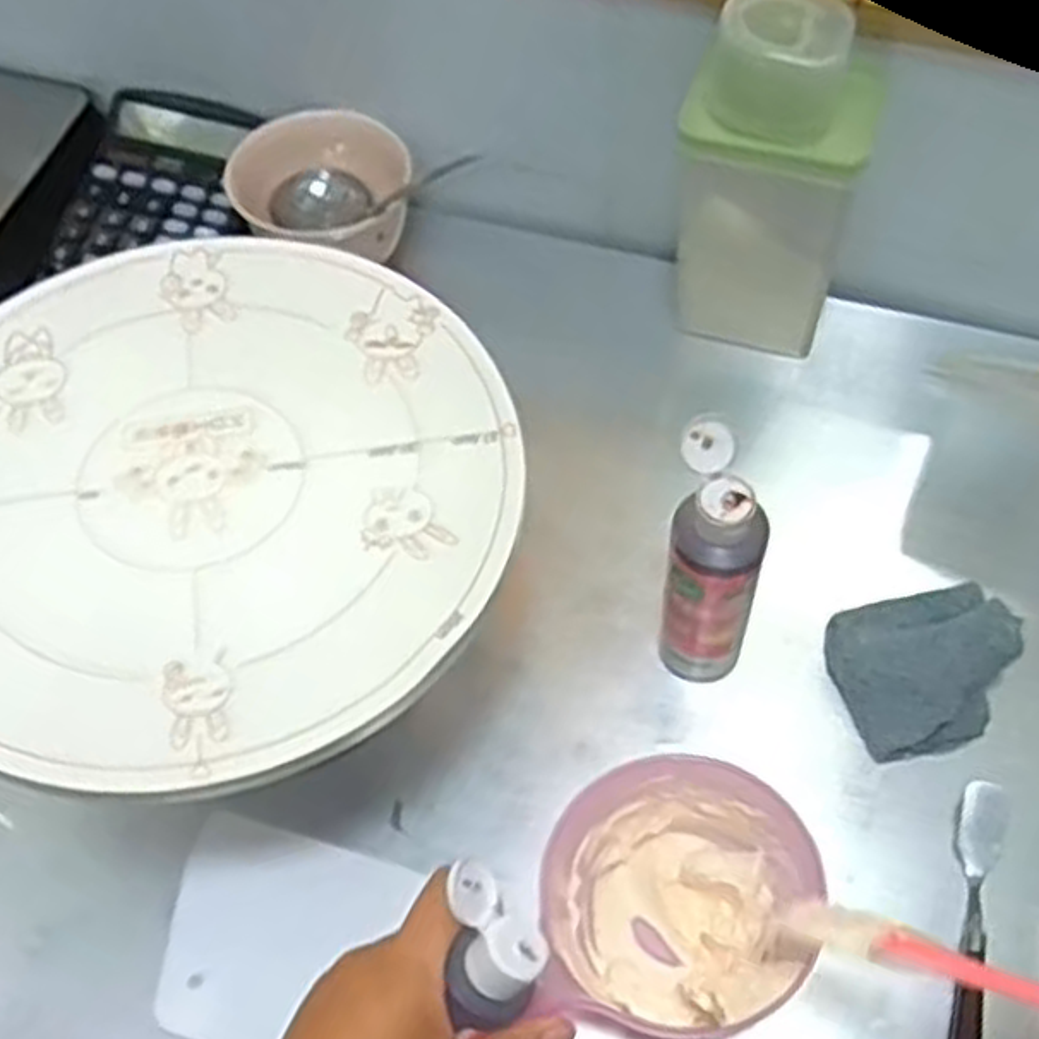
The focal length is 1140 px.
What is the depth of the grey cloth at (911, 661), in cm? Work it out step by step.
Edge pixels: (823, 646), (1024, 646)
True size ≈ 10.8 cm
Size in pixels = 1024 - 823 = 201 px
Depth = focal length · true size / size in pixels = 1140 · 10.8 / 201 = 61.3 cm
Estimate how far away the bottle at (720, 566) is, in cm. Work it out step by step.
Edge pixels: (723, 422), (689, 682)
True size ≈ 13.1 cm
Size in pixels = √((723 - 689)² + (682 - 422)²) = 262 px
Depth = focal length · true size / size in pixels = 1140 · 13.1 / 262 = 57.0 cm
